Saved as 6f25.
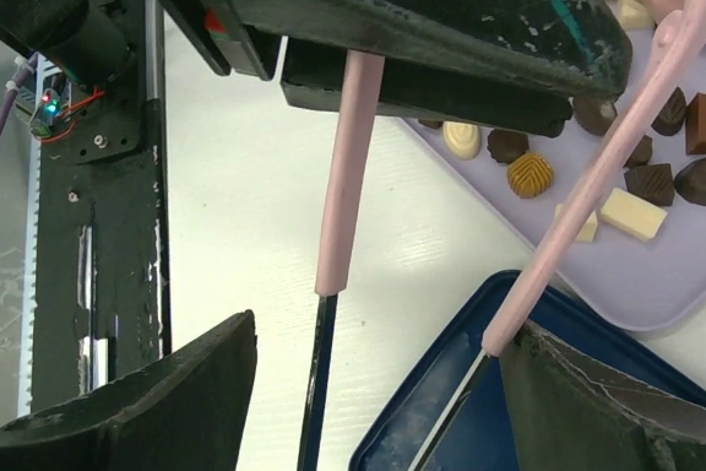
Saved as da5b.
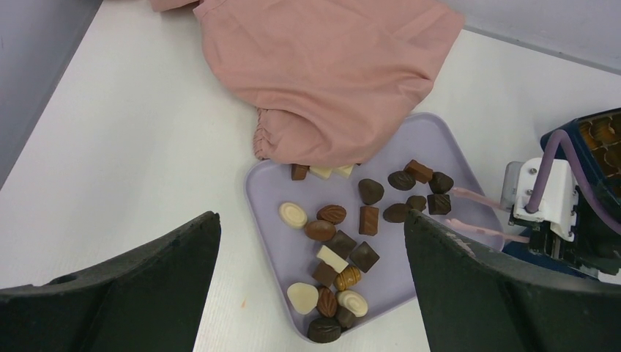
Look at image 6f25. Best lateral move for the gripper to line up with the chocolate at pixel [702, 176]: right.
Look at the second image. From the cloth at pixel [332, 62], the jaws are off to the left as seen in the photo.
